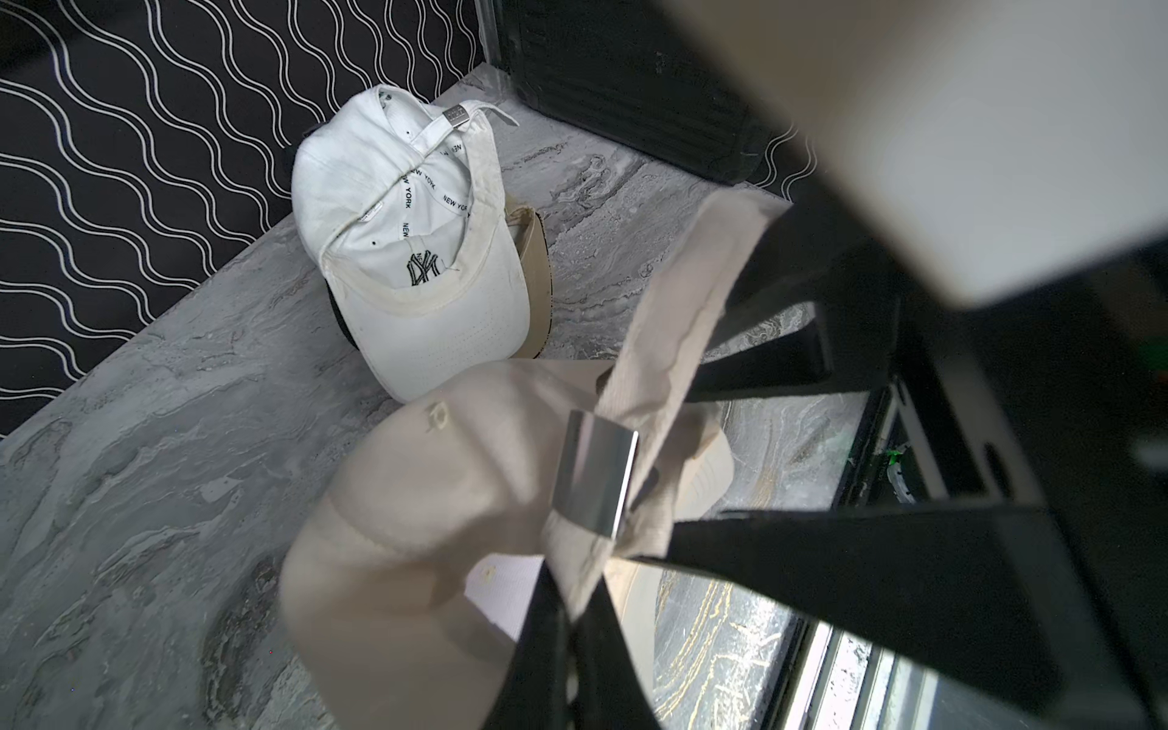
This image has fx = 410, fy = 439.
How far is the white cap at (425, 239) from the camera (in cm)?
33.5
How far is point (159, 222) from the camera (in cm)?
45.0
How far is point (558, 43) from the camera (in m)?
0.515
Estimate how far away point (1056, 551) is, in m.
0.060
